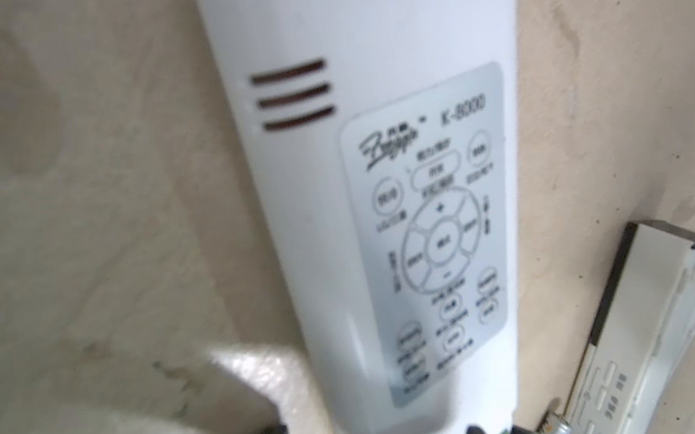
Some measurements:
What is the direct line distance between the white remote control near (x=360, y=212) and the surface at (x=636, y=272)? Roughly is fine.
5 inches

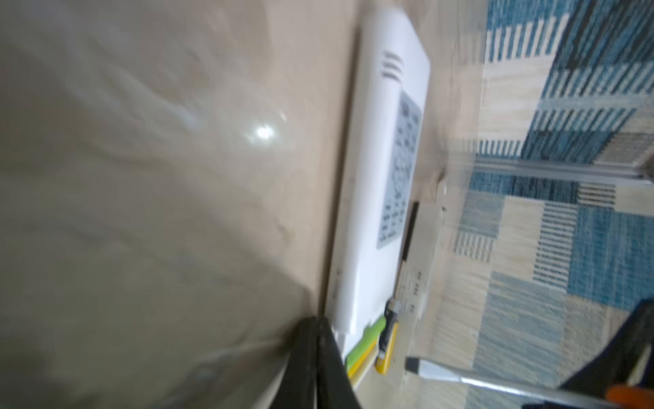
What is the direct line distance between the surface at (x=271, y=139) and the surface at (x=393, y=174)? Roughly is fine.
2 inches

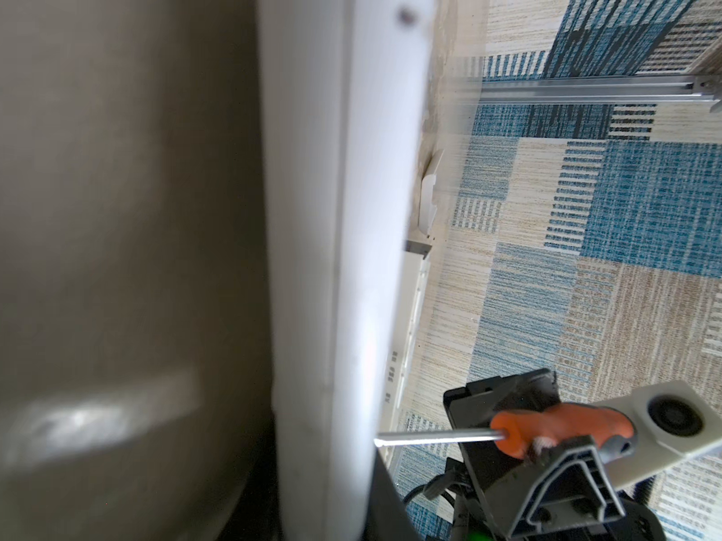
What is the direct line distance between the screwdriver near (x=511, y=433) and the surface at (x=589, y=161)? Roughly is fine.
27 inches

